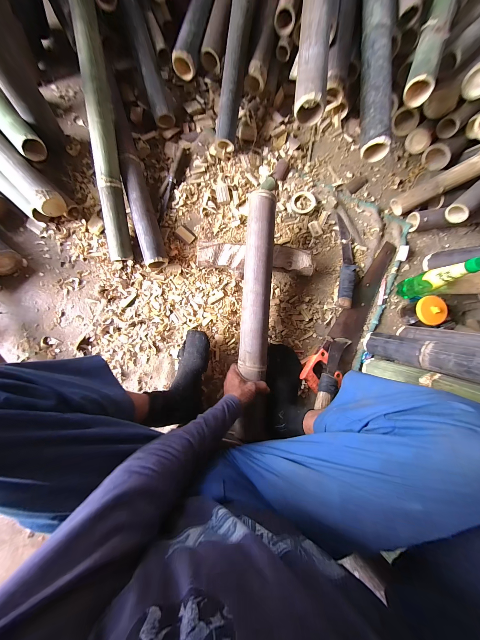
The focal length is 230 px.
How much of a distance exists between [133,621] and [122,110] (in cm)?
99.3

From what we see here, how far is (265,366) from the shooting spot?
1.872ft

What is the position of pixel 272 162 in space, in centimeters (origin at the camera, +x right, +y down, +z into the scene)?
(10.1, -48.6, 69.8)

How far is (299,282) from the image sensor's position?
67.8cm

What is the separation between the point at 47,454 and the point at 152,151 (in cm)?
78.1

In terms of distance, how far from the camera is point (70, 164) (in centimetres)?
66.5

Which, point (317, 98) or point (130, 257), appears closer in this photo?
point (317, 98)

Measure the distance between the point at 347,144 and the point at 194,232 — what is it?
0.570 m

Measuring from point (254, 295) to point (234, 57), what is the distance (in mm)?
636

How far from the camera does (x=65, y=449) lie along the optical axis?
12.14 inches

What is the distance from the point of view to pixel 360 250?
689 mm

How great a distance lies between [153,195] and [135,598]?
800 mm

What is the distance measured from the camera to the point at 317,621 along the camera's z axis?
163mm

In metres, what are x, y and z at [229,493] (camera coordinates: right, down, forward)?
(-0.016, 0.253, 0.329)

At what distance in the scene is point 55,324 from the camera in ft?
2.046

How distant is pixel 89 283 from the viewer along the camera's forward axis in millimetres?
644

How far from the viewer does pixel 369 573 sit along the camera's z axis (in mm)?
486

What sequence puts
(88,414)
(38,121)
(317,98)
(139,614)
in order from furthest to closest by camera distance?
1. (38,121)
2. (317,98)
3. (88,414)
4. (139,614)

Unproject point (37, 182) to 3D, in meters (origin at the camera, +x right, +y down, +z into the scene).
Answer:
(-0.506, -0.344, 0.565)

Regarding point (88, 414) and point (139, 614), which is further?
point (88, 414)

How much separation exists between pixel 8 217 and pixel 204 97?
2.252 ft

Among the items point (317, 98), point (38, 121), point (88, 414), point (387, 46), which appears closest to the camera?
point (88, 414)
